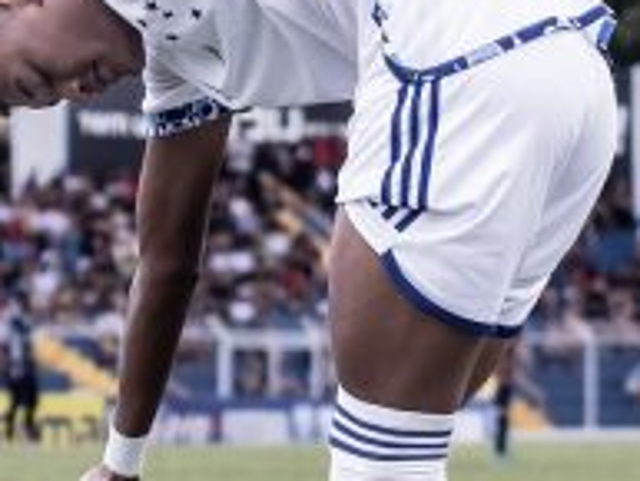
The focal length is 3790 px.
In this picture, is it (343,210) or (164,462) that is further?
(164,462)

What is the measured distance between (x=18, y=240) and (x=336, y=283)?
47.2 m

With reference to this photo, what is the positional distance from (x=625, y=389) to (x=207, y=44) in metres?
47.0

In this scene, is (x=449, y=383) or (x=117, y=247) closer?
(x=449, y=383)

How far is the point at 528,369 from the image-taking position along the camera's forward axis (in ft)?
172

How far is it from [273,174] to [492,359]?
51.7 meters

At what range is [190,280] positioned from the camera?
712 centimetres

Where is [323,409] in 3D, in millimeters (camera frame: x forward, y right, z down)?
(48119, 42, 2145)

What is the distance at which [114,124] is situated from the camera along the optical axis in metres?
57.9

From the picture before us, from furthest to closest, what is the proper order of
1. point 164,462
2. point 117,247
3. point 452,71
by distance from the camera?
point 117,247 → point 164,462 → point 452,71

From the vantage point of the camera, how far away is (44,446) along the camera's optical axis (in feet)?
143

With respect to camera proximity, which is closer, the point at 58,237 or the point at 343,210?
the point at 343,210

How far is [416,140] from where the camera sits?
618 cm

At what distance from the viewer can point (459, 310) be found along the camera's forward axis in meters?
6.20

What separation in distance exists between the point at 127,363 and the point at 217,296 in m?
45.9

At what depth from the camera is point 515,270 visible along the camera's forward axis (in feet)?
20.8

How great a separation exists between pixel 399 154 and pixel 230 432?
134 feet

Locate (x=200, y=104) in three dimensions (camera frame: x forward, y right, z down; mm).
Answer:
(6777, -213, -243)

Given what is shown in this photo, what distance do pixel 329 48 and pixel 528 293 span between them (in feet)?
1.78

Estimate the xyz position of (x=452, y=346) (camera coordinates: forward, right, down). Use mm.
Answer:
(6262, 219, 175)

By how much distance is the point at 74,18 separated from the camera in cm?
641

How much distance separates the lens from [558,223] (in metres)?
6.45

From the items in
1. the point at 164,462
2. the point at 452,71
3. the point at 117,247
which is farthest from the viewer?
the point at 117,247
